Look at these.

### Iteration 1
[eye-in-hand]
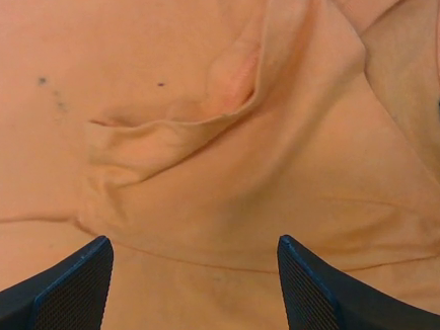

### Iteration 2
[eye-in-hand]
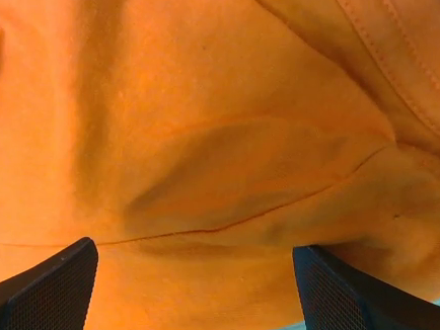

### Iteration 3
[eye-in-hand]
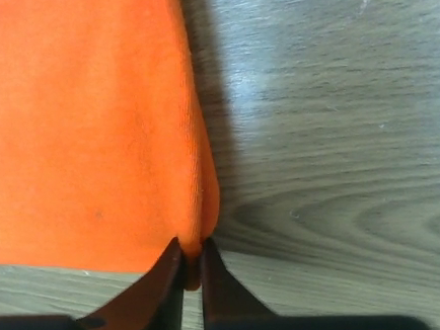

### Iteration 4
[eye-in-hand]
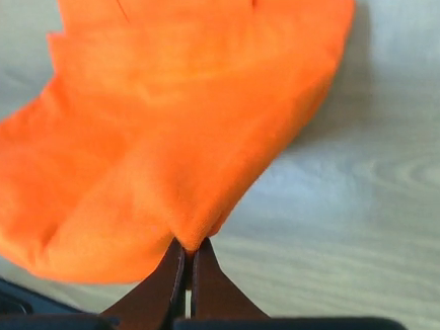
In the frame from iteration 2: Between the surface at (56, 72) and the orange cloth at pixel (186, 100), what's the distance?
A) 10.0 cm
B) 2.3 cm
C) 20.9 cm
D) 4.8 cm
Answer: D
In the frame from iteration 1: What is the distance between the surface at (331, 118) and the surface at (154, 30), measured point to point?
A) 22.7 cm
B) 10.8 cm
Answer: B
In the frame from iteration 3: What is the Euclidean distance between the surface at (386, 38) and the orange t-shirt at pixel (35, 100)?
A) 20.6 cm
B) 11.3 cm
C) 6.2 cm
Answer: B
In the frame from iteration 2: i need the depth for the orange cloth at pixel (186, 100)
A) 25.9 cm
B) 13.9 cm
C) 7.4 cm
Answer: B
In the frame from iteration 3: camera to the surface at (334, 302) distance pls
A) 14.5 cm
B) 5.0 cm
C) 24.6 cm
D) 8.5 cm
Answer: A
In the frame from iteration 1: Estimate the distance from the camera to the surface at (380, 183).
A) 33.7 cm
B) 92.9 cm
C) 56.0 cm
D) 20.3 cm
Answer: D
